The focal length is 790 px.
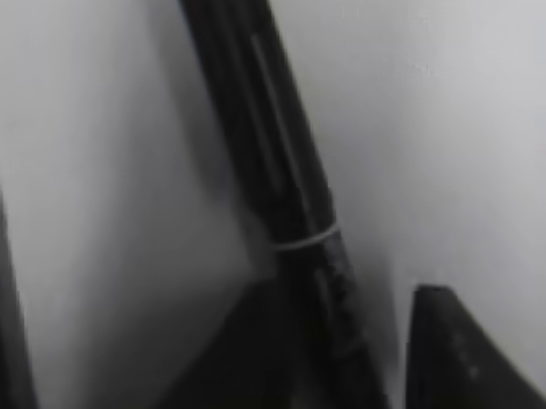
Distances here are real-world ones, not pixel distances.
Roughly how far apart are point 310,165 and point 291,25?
0.85 inches

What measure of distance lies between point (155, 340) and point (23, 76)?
0.042 m

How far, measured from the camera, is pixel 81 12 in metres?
0.107

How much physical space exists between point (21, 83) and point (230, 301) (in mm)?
43

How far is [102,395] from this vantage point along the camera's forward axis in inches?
4.71

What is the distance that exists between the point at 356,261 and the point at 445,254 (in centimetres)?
1.5

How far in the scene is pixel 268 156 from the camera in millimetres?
107

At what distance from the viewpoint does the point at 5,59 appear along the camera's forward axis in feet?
0.350

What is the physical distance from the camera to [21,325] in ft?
0.378

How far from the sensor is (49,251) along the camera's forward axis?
0.373 feet

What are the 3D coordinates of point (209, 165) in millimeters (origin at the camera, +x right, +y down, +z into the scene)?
(-9, -6, 116)

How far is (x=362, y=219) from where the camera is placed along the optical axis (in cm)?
12.3

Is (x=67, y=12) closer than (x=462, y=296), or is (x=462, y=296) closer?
(x=67, y=12)

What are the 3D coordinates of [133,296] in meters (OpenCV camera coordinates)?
(-0.020, 0.013, 0.118)

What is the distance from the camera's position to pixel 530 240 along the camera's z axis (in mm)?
131

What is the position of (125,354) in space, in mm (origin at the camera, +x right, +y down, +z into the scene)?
(-21, 21, 119)

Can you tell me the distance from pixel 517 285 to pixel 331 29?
0.053m

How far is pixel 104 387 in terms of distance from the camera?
0.119m

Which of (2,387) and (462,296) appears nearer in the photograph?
(2,387)
